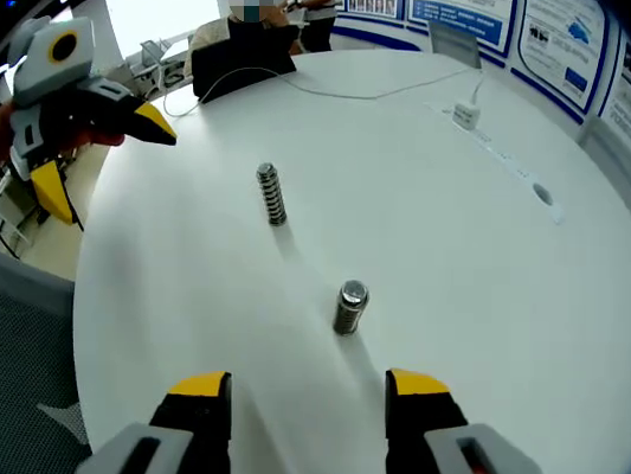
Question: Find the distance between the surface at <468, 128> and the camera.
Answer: 31.6cm

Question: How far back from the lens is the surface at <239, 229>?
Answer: 21.3cm

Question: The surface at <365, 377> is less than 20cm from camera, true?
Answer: yes

